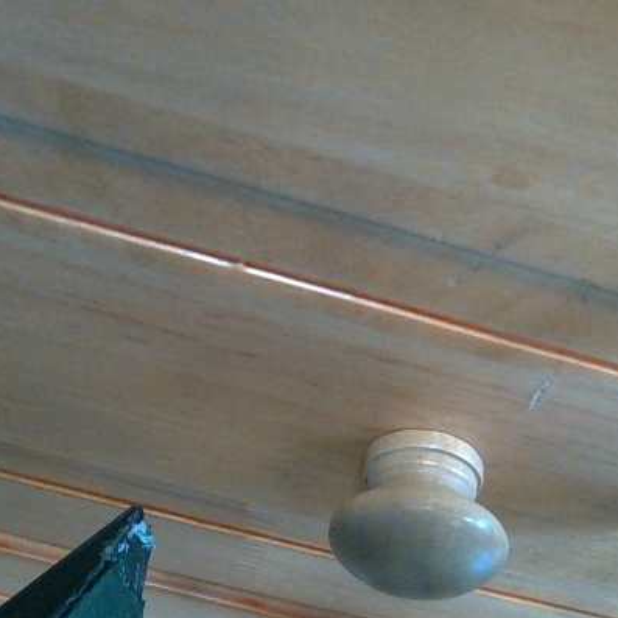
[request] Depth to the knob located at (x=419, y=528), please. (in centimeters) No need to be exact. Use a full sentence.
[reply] From the viewpoint of this photo, the knob located at (x=419, y=528) is 8 cm away.
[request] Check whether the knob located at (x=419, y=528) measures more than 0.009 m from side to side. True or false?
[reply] True
